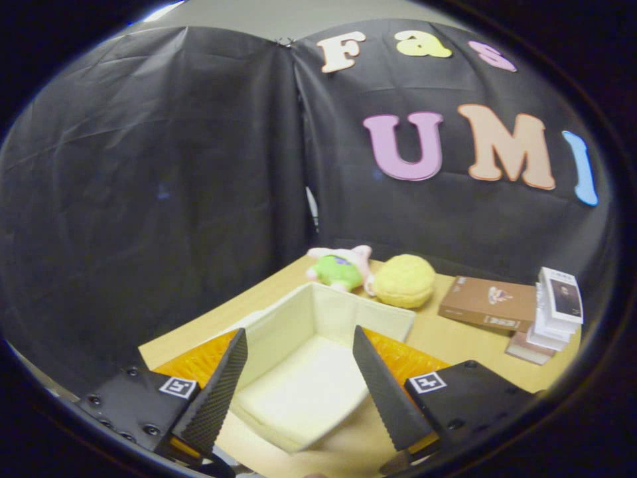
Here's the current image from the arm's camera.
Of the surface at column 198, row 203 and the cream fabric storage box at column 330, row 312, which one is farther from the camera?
The surface at column 198, row 203

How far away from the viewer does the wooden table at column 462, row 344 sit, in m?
About 0.345 m

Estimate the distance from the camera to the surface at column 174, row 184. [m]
About 0.537 m

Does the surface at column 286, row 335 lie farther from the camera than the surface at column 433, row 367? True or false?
True

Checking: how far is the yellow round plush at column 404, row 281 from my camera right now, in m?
About 0.486 m

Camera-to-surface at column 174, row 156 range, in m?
About 0.518 m

